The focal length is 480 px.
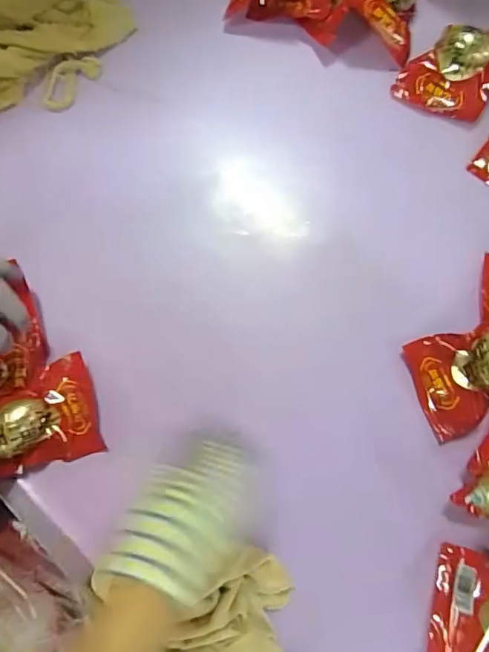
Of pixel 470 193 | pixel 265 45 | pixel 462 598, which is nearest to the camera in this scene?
pixel 462 598

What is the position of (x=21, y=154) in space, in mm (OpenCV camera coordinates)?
(-253, -196, 565)

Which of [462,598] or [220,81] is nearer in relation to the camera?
[462,598]

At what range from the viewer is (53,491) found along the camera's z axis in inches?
18.79

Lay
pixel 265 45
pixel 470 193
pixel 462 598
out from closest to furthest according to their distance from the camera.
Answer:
1. pixel 462 598
2. pixel 470 193
3. pixel 265 45

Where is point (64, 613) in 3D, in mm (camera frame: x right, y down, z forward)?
(-151, 243, 425)

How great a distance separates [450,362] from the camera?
18.25 inches

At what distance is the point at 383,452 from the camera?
1.633 ft

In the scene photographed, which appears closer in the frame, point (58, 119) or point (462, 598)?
point (462, 598)

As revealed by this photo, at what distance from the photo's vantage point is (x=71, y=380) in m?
0.473

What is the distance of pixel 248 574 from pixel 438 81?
52.8 centimetres

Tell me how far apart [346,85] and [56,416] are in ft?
1.512

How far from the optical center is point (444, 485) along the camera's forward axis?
0.468 metres

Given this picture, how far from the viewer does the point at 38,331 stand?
0.498m

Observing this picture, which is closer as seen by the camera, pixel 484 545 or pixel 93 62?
pixel 484 545

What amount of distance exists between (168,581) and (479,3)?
28.81 inches

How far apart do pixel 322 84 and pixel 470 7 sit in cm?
24.2

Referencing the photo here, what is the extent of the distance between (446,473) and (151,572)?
292mm

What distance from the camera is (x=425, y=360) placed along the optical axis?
0.468m

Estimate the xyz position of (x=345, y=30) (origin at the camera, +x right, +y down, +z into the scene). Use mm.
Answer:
(111, -324, 513)

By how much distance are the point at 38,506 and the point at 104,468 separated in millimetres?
65

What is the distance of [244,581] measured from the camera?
43.4cm

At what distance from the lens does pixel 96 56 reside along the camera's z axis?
542 mm
